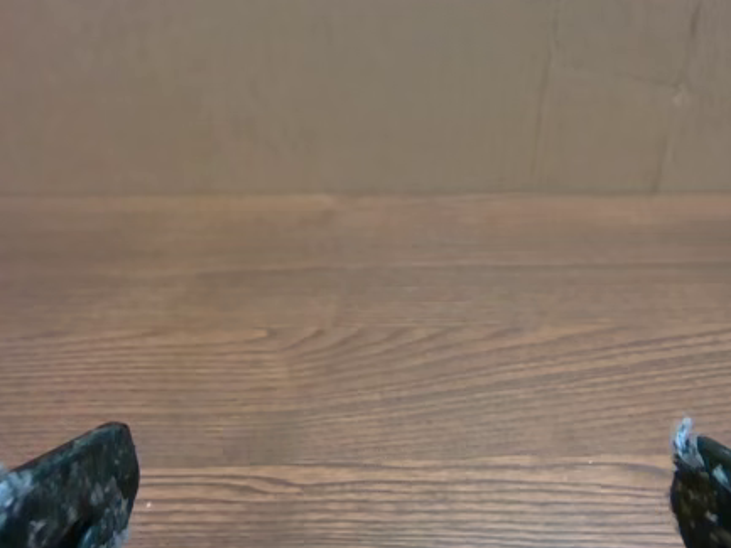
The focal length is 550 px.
1. What is the distance between the camera and point x=362, y=16 in mm? A rough figure will do.
It's roughly 528mm from the lens.
2. Compute the norm of the vector from point x=362, y=16 to point x=438, y=371. Answer in mm. A rough figure will do.
roughly 360mm
3. Going by depth from the camera, is point x=220, y=225 the nearer one relative to point x=213, y=343?
no
4. Compare point x=642, y=221 with point x=699, y=430: which one is closer to the camera?
Point x=699, y=430, by the look of it.
5. what depth is point x=353, y=410 at
Answer in mm. A rough figure will do.
336mm from the camera.
6. how far is it point x=213, y=343 to point x=220, y=225
Answer in mm. A rough figure will do.
Somewhere around 195mm.
7. If I'm looking through this camera, how far away is point x=438, y=371 in mm? A rough figure will do.
The depth is 362mm.
